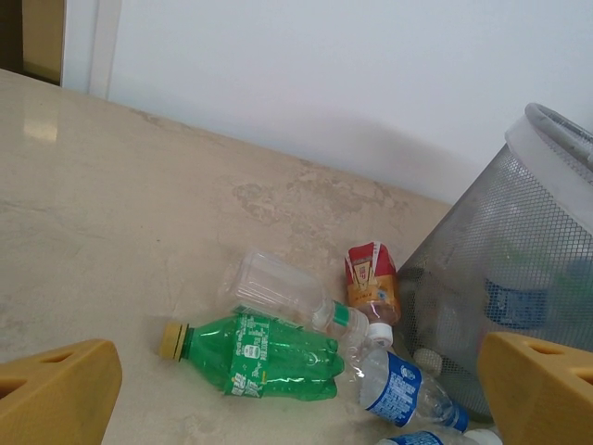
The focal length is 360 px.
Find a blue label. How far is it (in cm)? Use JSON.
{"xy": [396, 402], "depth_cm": 33.9}
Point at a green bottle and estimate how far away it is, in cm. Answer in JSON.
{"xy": [252, 356], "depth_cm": 30.4}
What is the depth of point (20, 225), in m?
0.337
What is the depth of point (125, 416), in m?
0.267
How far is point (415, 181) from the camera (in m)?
0.788
